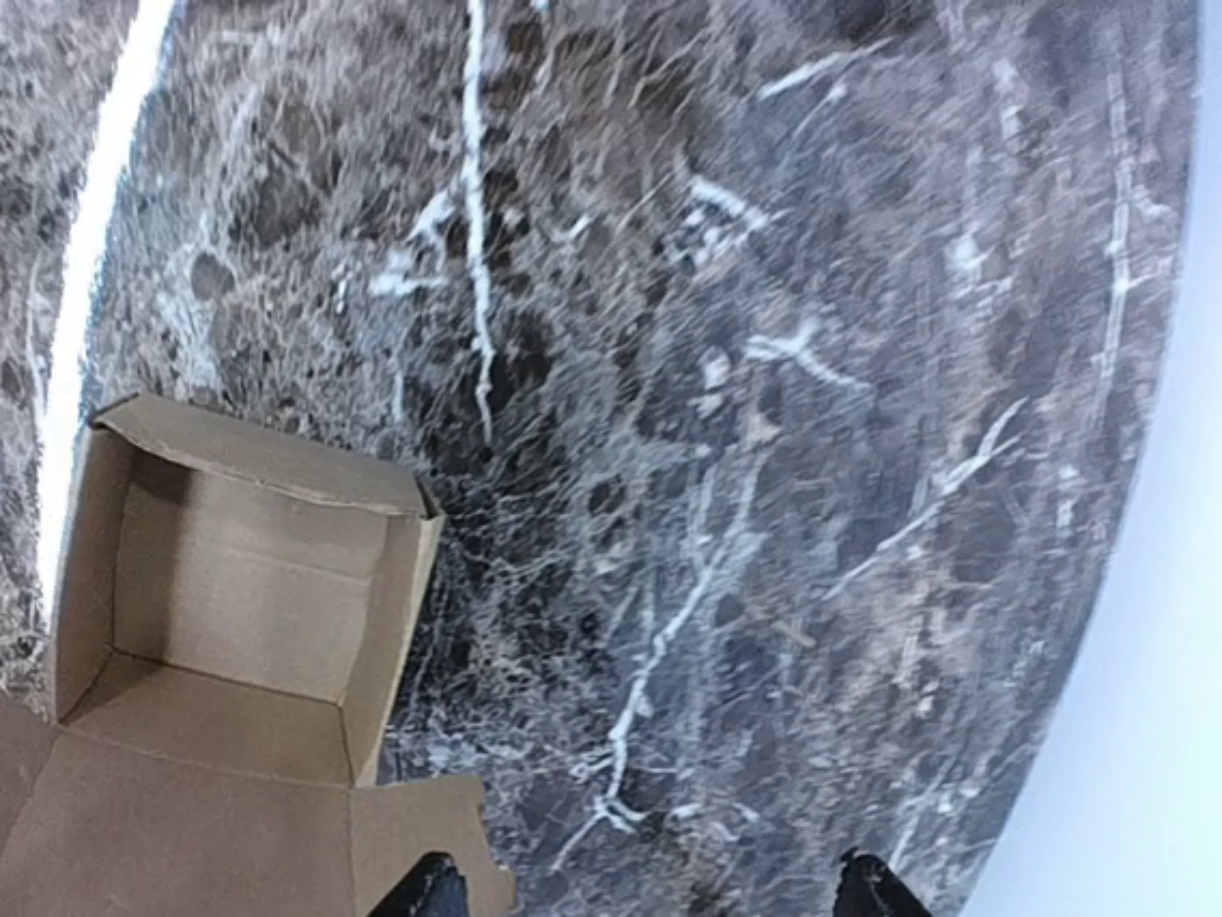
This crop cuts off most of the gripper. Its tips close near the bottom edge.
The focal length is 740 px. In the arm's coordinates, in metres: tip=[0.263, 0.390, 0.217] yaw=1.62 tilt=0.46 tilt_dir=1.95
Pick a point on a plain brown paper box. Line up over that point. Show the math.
Plain brown paper box: at (190, 838)
Going straight down, the gripper lands at: (424, 513)
Gap right in the image ≈ -0.095 m
Gap up in the image ≈ -0.057 m
Image right, in the arm's axes = (cos(yaw), sin(yaw)) = (cos(1.62), sin(1.62)) = (-0.049, 0.999)
Image up, in the arm's axes = (-sin(yaw), cos(yaw)) = (-0.999, -0.049)
Move = gap right · image right + gap up · image up = -0.095 · (-0.049, 0.999) + (-0.057) · (-0.999, -0.049) = (0.062, -0.092) m
New position = tip + move = (0.263, 0.390) + (0.062, -0.092) = (0.325, 0.298) m
Length of the move = √(0.062² + (-0.092)²) = 0.111 m
Lined up before moving (within 0.02 m)? 0.111 ≥ 0.02, so no
